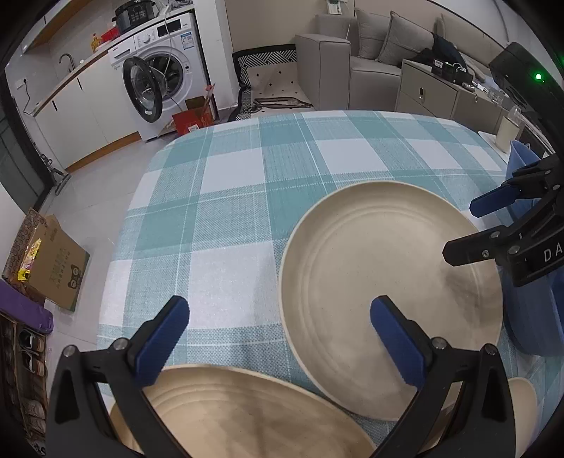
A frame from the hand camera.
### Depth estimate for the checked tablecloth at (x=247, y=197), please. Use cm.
approx. 22.3cm

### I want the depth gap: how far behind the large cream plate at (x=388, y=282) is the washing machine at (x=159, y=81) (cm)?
approx. 68.7cm

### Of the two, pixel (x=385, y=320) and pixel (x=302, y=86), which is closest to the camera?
pixel (x=385, y=320)

